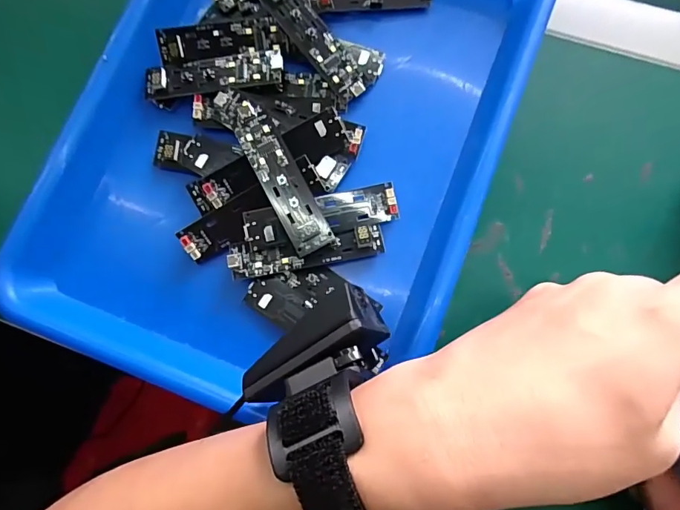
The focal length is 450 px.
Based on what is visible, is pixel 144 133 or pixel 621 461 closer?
pixel 621 461

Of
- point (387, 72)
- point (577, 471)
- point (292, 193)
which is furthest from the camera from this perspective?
point (387, 72)

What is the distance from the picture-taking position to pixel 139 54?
0.950 feet

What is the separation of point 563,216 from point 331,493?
21.4 centimetres

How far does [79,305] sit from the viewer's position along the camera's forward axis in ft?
0.900

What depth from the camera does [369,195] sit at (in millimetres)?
270

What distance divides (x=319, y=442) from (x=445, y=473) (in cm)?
4.2

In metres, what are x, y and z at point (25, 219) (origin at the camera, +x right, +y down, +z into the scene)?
(-0.184, -0.021, 0.263)

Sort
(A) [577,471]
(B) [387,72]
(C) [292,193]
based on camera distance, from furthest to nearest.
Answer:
(B) [387,72] > (C) [292,193] > (A) [577,471]

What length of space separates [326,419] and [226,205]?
152mm

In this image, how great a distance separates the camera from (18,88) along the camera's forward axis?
0.405 meters

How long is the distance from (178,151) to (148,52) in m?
0.073

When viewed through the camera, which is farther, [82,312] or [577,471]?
[82,312]

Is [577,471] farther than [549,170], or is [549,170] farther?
[549,170]

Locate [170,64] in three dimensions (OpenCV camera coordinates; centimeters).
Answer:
(-11.1, -12.5, 29.3)

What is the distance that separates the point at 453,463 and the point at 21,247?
26.3 centimetres

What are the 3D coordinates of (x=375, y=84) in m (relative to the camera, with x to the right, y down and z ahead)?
(0.023, -0.111, 0.290)

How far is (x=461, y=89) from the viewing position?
0.286 m

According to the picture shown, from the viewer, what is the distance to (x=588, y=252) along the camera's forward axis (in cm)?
26.8

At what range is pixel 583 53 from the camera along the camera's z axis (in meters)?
0.286

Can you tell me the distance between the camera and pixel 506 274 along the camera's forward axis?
26.8 cm

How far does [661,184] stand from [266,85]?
0.828 feet

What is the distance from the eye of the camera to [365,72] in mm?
288
